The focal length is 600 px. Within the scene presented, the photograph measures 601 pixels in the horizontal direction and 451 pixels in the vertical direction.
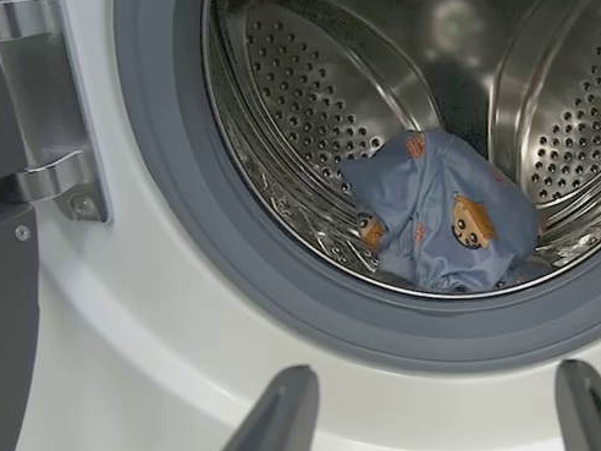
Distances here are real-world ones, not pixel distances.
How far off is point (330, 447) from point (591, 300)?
0.197 meters

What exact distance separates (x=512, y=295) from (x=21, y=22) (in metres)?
0.292

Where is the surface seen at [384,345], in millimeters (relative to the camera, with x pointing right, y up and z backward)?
(50, -74, -367)

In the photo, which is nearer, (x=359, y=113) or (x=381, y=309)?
(x=381, y=309)

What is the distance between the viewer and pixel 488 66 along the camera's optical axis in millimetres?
560

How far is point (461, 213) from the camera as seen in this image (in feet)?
1.547

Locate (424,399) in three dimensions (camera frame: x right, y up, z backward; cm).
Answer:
(7.8, -11.2, -37.6)

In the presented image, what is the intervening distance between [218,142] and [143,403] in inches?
6.67

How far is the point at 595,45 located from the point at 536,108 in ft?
0.256

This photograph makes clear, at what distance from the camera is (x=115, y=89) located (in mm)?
316

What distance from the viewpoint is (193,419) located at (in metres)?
0.395

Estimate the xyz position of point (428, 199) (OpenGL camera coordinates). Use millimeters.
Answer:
(100, 21, -475)

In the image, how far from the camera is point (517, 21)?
536 millimetres

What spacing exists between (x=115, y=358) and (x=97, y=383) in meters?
0.027

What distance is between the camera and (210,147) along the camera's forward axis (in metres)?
0.352

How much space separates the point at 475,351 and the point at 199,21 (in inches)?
9.27

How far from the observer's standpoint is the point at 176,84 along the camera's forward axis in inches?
12.32

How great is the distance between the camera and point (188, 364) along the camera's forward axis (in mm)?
391

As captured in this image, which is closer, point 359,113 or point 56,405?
point 56,405

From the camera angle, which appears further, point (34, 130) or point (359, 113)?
point (359, 113)

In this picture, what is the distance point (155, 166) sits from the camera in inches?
13.06
